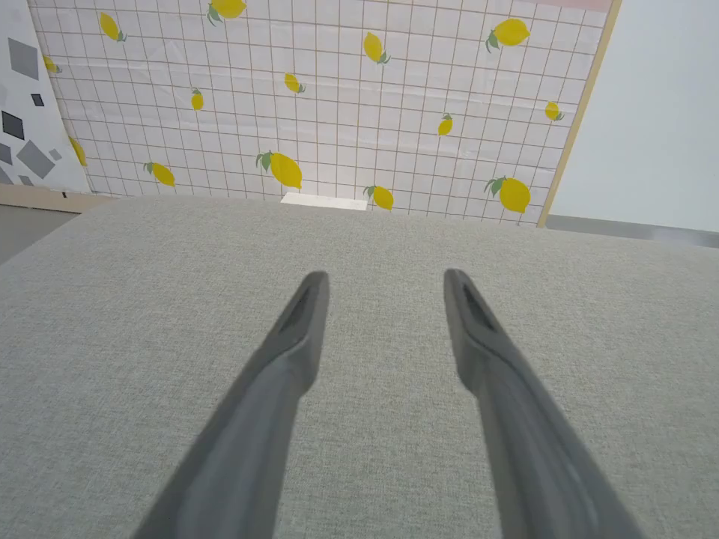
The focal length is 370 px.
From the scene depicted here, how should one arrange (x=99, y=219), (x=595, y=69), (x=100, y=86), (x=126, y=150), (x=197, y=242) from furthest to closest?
(x=126, y=150) → (x=100, y=86) → (x=595, y=69) → (x=99, y=219) → (x=197, y=242)

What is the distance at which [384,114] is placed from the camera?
2.747 feet

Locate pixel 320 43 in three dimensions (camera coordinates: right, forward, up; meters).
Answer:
(-0.084, 0.767, 0.484)

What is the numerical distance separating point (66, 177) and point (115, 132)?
9.44 inches

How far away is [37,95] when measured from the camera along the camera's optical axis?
34.84 inches

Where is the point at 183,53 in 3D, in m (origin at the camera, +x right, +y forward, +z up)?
(-0.396, 0.804, 0.485)

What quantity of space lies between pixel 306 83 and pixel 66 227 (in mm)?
591

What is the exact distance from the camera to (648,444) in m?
0.209

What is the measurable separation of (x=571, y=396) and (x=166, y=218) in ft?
1.377

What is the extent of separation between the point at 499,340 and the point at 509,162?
2.923 feet

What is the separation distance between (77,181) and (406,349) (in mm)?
1169

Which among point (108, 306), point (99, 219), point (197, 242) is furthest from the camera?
point (99, 219)

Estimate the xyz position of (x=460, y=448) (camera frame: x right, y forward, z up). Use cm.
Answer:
(5.6, 20.5, -9.9)

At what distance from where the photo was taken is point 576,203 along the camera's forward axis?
3.596 feet

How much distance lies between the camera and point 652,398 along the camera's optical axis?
233mm

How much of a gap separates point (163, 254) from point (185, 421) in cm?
19.3

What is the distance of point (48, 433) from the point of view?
0.668ft

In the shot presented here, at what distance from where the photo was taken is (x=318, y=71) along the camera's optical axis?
2.621 ft

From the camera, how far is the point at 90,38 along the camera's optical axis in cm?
80.0

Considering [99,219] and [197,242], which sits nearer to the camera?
[197,242]

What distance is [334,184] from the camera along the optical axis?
951mm

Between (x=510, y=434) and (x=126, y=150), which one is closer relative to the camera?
(x=510, y=434)

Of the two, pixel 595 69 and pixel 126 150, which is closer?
pixel 595 69
